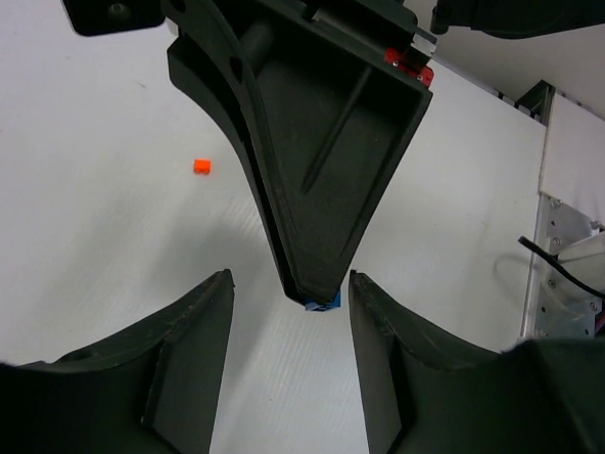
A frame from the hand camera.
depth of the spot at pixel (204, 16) 13 centimetres.
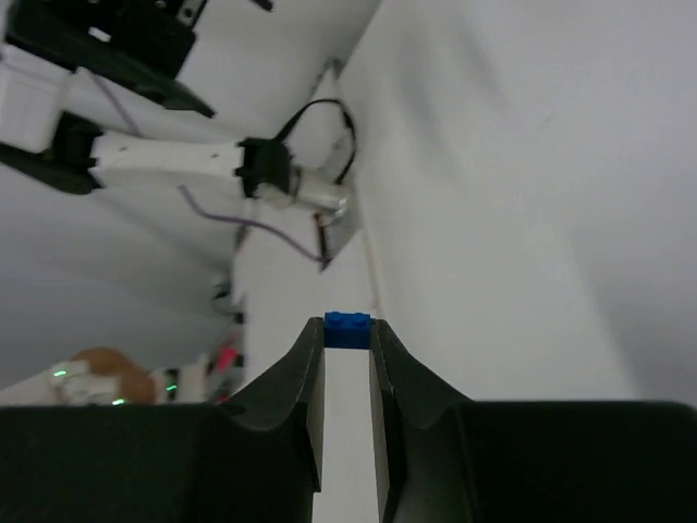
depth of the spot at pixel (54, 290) 137 centimetres.
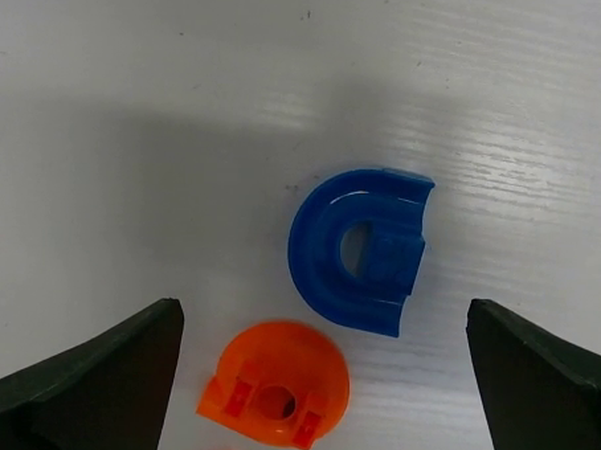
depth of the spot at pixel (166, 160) 17 centimetres.
